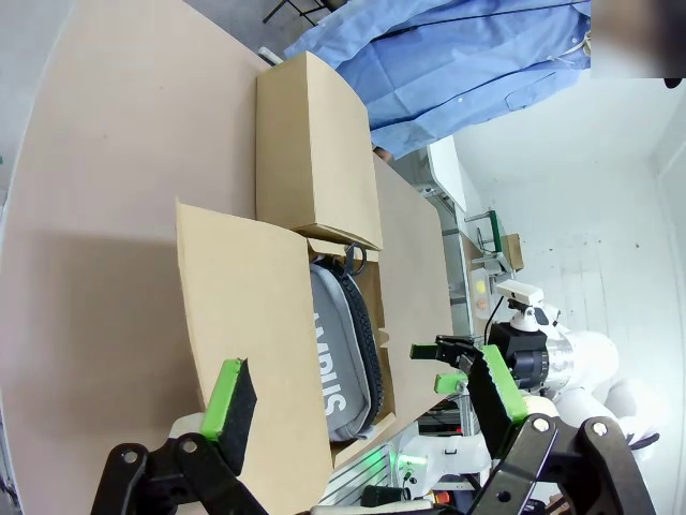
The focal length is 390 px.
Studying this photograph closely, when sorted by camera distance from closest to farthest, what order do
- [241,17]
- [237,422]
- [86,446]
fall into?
[237,422] < [86,446] < [241,17]

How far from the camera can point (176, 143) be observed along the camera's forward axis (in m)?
0.360

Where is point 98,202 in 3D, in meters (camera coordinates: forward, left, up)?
(0.278, 0.204, 0.051)

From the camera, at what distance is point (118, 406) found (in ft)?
0.865

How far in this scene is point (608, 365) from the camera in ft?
1.676

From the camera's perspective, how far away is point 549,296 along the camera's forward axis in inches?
116.19

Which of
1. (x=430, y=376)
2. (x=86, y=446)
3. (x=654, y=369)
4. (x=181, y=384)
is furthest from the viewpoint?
(x=654, y=369)

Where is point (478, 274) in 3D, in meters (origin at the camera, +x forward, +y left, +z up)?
(2.318, -0.843, -0.068)

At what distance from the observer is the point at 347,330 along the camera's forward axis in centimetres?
43.0

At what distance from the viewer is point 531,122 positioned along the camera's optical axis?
249.7cm

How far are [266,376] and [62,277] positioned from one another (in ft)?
0.574

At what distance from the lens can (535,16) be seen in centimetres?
60.9

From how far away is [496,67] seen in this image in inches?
27.61

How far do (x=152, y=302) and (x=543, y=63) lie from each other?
33.60 inches

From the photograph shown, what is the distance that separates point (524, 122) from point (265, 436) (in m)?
2.882

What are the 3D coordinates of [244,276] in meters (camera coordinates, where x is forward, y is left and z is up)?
(0.267, 0.069, -0.009)

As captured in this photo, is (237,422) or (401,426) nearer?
(237,422)

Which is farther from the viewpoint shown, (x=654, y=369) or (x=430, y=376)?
(x=654, y=369)

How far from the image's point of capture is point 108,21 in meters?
0.285

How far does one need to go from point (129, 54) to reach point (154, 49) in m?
0.038

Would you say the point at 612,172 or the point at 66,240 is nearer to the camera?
the point at 66,240

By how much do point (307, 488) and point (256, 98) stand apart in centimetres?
46.6

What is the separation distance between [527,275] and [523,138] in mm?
1161
